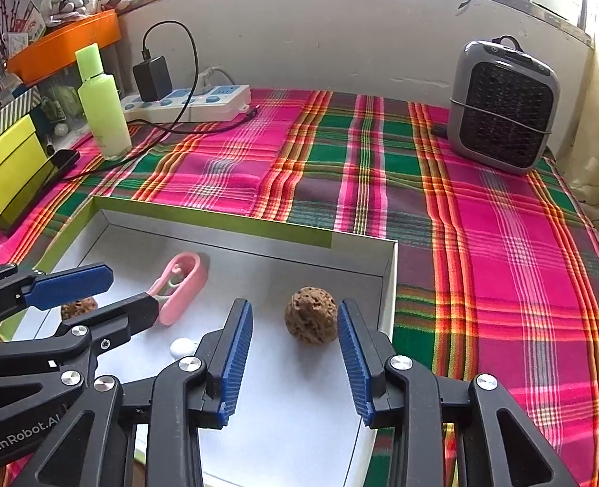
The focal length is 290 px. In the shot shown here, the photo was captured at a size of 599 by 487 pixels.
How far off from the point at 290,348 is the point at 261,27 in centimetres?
50.8

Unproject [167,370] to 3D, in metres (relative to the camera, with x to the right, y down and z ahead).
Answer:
(-0.038, 0.037, 0.073)

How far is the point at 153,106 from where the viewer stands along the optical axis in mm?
357

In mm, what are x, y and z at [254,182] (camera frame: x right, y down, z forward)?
(-39, -52, 248)

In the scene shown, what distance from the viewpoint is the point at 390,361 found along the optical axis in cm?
8.0

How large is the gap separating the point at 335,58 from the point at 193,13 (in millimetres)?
289

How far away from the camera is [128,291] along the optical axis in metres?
0.182

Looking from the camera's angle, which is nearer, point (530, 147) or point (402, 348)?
point (402, 348)

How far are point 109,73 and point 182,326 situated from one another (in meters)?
0.595

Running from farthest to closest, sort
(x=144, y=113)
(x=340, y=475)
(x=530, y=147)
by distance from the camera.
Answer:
(x=144, y=113) > (x=530, y=147) > (x=340, y=475)

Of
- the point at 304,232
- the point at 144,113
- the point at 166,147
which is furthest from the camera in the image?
the point at 144,113

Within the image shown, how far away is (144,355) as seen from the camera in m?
0.152

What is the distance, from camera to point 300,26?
397mm

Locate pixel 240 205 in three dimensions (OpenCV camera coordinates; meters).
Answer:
(-0.049, -0.031, 0.237)

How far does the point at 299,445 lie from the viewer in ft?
0.393

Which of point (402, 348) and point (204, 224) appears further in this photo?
point (204, 224)

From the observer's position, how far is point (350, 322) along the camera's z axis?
10.4cm

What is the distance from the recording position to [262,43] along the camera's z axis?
0.431m

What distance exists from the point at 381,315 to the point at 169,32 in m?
0.612

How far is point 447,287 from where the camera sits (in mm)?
175

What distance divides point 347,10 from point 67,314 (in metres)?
0.529

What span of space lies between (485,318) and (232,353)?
159 mm

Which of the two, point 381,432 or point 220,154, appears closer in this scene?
point 381,432
